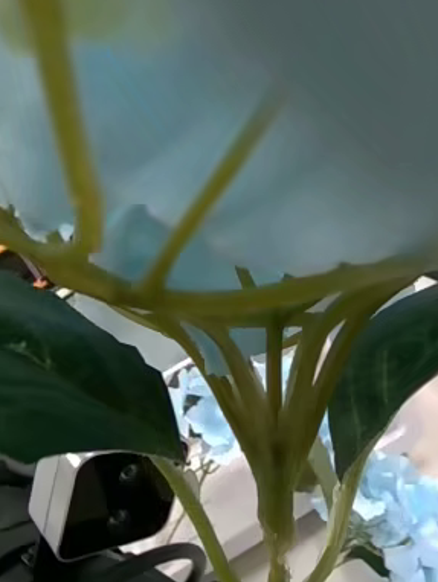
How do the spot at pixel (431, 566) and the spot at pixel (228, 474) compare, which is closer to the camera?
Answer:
spot at pixel (431, 566)
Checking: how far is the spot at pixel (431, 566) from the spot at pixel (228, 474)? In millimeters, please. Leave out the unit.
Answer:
344
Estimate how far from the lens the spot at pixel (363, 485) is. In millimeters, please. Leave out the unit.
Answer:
391
